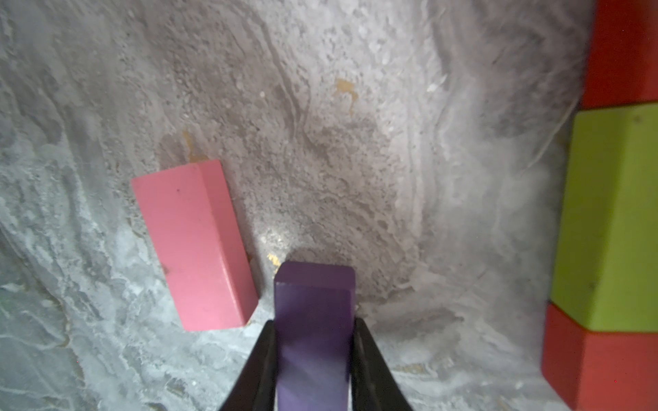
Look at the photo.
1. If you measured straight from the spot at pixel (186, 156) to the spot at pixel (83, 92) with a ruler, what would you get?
0.048m
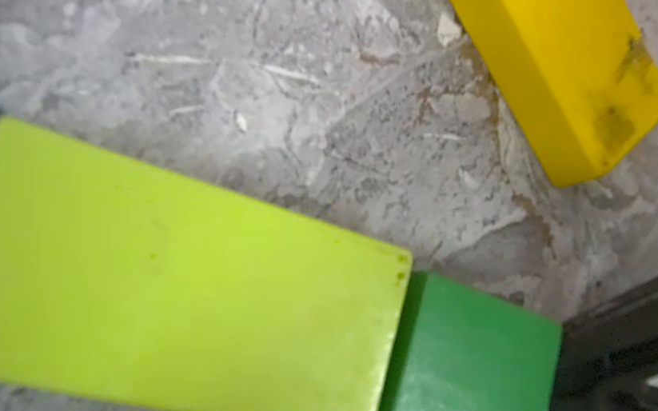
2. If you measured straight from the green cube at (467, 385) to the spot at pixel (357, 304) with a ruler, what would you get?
0.023m
